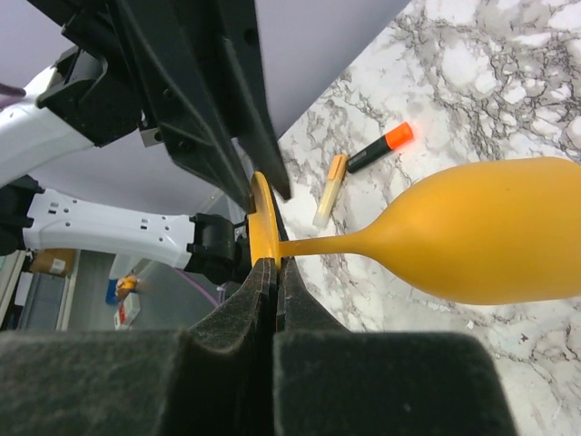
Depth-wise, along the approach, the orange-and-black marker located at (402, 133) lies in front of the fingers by 31.6 centimeters.
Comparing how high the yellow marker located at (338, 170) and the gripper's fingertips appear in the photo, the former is higher.
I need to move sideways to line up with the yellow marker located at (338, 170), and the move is 7.6 centimeters to the right.
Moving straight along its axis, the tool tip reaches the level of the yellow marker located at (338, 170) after 32.8 centimeters.
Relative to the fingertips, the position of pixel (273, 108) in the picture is higher.
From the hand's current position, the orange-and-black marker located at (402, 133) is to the right.
